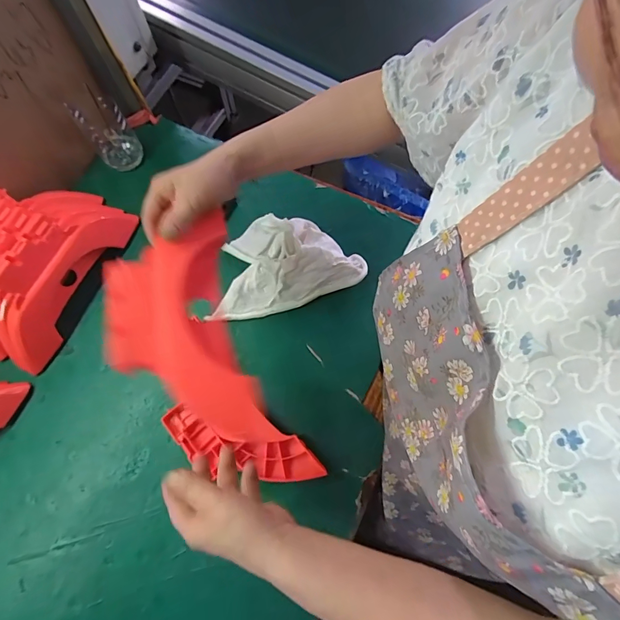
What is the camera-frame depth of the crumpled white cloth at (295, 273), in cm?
51.8
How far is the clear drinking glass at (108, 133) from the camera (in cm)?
56.6
